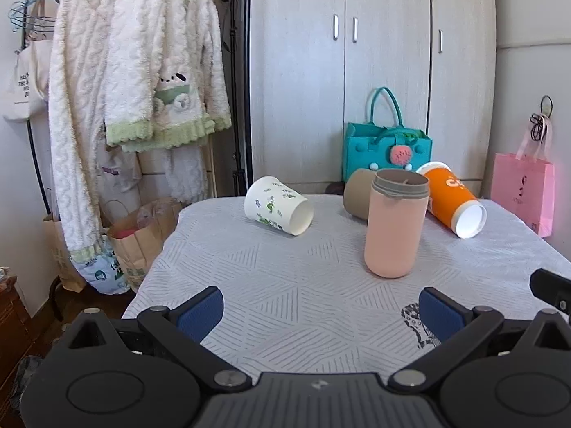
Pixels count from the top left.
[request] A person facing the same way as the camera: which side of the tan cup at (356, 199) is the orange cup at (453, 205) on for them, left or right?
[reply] Right.
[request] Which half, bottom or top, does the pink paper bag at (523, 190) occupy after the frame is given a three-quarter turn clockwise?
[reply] Top.
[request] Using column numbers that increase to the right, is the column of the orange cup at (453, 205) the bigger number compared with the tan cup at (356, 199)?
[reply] Yes.
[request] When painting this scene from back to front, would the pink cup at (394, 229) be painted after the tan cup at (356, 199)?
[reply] Yes.
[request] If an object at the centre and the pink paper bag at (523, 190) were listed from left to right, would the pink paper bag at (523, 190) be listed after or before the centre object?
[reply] After.
